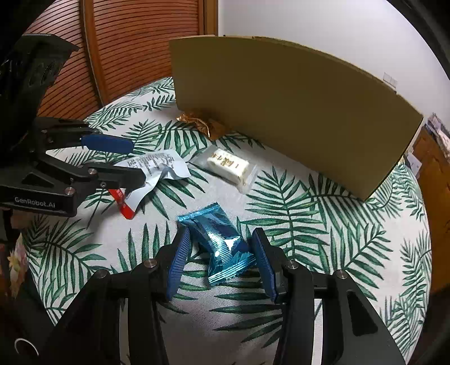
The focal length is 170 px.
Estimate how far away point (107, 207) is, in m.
0.15
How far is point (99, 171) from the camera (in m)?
0.11
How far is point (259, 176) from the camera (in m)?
0.17
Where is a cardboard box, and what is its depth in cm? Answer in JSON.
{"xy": [296, 98], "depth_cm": 13.8}
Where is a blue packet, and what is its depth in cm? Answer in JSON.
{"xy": [210, 226], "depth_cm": 12.1}
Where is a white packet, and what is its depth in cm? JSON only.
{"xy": [235, 169], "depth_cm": 16.0}
